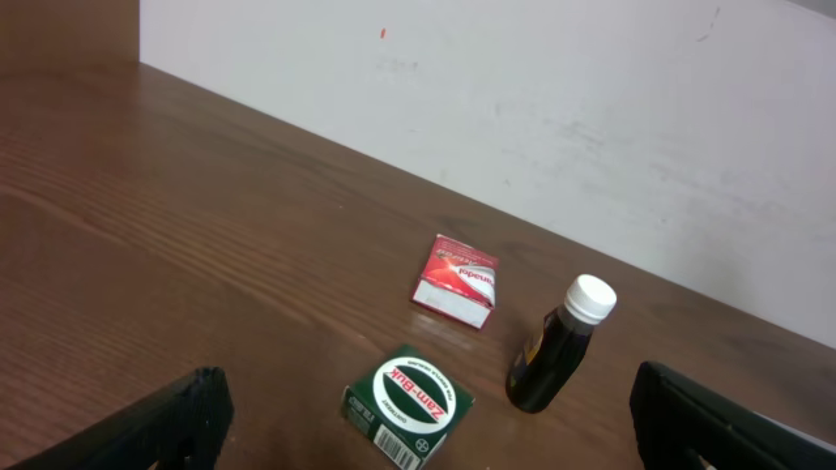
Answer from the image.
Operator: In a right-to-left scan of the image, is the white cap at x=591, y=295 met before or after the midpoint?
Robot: before
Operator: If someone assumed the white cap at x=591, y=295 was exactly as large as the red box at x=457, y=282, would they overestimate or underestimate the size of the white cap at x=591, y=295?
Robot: overestimate
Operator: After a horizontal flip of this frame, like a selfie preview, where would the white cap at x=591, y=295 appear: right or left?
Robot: left
